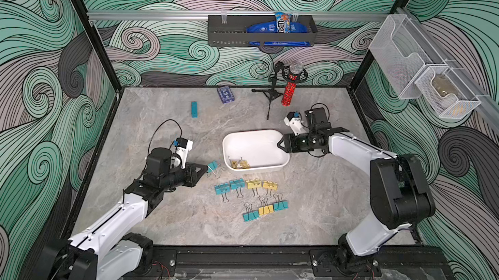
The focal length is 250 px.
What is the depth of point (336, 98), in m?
1.195
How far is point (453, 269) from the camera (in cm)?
73.4
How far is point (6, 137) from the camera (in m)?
0.641
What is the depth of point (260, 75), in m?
1.237
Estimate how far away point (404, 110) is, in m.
0.937
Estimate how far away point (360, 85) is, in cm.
123.3
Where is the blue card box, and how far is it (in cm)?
(226, 95), 118.0 cm
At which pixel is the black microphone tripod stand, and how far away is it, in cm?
(279, 72), 102.5 cm
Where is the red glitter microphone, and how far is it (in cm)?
(297, 67), 92.2 cm
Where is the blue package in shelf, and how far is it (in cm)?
(270, 26), 93.8 cm
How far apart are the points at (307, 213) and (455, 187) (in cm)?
43.3
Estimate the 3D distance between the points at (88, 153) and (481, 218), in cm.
129.8
